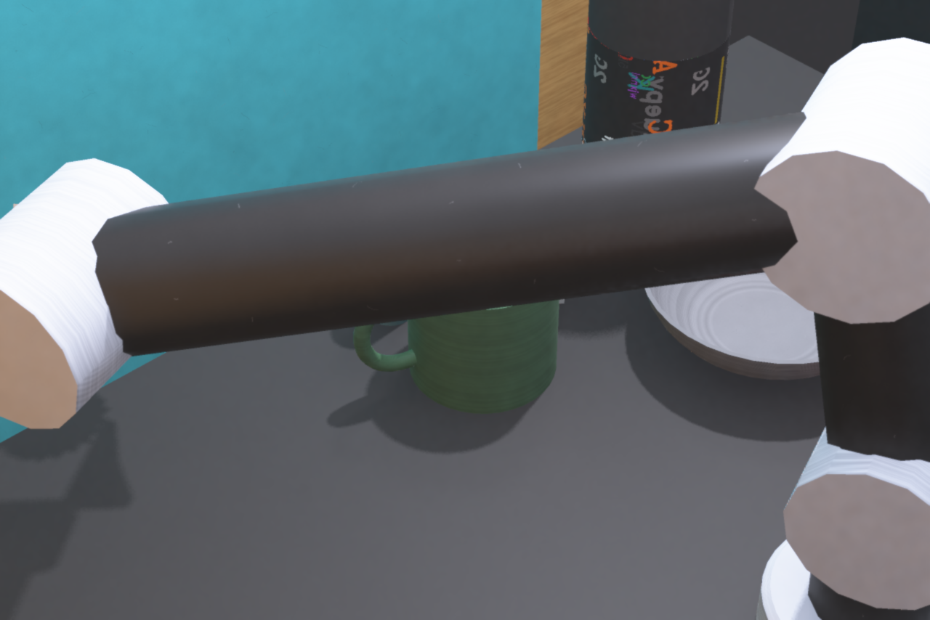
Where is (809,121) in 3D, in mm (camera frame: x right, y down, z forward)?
(140, -76, 689)

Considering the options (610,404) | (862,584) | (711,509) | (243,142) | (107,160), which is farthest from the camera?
(243,142)

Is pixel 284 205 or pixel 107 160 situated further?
pixel 107 160

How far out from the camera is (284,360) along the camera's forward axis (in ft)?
3.428

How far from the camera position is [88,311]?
71.3 centimetres

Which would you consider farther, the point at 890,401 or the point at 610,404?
the point at 610,404

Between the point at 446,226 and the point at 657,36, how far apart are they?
350 mm

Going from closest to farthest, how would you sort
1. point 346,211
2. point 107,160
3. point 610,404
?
1. point 346,211
2. point 610,404
3. point 107,160

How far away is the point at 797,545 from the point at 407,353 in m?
0.300

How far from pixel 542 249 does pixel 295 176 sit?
0.743 m

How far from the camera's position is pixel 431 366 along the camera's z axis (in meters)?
1.000

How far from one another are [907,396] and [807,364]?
0.242 m

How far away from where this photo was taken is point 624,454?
38.72 inches

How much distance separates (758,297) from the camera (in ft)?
3.550

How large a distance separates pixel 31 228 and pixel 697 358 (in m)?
0.464

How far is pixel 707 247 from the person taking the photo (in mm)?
693

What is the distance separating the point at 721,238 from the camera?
0.690 meters

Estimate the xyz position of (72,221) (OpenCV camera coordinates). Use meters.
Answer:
(-0.168, -0.038, 0.727)

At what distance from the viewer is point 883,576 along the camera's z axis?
78.2 cm

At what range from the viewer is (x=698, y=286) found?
1.082 meters

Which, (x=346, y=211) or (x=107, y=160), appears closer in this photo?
(x=346, y=211)

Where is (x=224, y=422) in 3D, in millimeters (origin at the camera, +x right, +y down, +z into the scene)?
(-142, 67, 1004)

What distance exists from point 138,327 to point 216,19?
59.1cm
